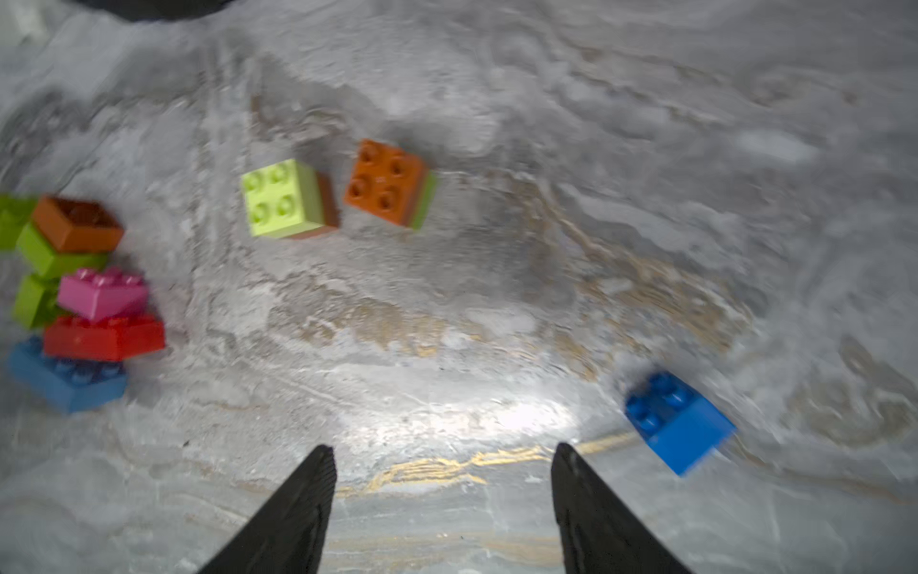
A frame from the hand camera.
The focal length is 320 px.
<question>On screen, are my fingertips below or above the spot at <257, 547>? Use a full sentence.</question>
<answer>The fingertips appear above the spot at <257, 547> in the image.</answer>
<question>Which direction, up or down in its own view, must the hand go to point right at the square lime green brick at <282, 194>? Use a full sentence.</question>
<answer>For the fingers to point right at the square lime green brick at <282, 194>, the wrist-cam view says move up.</answer>
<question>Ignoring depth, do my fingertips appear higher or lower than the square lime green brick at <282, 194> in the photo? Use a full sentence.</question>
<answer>In the photo, the fingertips appear lower than the square lime green brick at <282, 194>.</answer>
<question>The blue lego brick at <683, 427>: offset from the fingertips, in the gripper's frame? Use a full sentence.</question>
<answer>Measured from the fingertips in the tool frame, the blue lego brick at <683, 427> lies 104 mm to the right, 29 mm down and 38 mm forward.</answer>
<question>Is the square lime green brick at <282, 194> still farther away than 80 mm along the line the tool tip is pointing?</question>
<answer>Yes.</answer>
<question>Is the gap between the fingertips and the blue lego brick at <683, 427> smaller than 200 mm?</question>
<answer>Yes.</answer>
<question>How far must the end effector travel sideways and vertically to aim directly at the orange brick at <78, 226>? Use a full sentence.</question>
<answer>Along its own axes, the gripper should go toward the orange brick at <78, 226> by 245 mm to the left and 23 mm up.</answer>
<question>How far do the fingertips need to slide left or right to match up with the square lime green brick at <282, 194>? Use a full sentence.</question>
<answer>Lining my fingers up with the square lime green brick at <282, 194> takes a sideways move of 87 mm to the left.</answer>
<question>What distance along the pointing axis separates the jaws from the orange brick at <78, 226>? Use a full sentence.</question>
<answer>Measured along the approach axis, the fingertips are short of the orange brick at <78, 226> by 141 mm.</answer>
